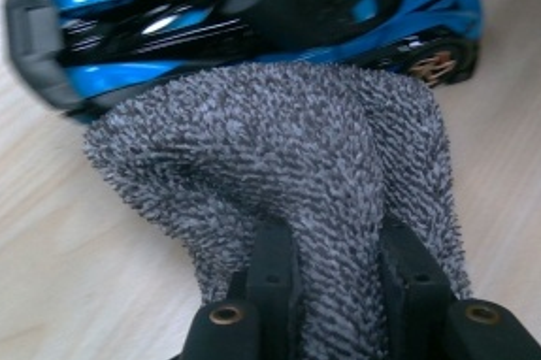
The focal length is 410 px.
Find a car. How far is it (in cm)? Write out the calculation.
Pixel: (251, 31)
Endpoints: (10, 60), (477, 60)
Size in pixels = 477 - 10 = 467 px
Actual size ~ 14.2 cm
Distance = focal length * actual size / size in pixels = 410 * 14.2 / 467 = 12.5 cm
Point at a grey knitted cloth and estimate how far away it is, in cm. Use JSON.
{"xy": [289, 159], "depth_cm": 8.2}
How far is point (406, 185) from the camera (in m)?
0.10
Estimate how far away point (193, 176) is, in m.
0.08
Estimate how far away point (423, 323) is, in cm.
6.8
